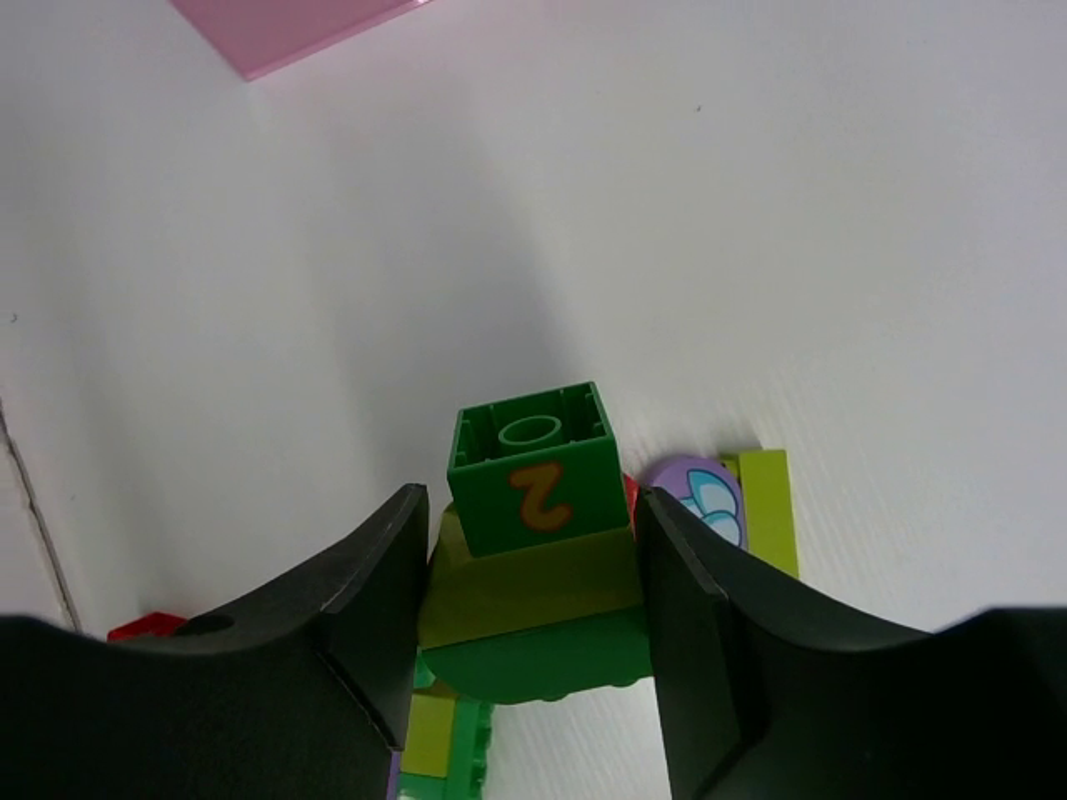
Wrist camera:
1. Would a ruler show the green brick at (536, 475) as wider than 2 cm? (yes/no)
yes
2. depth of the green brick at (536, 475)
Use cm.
11.9 cm
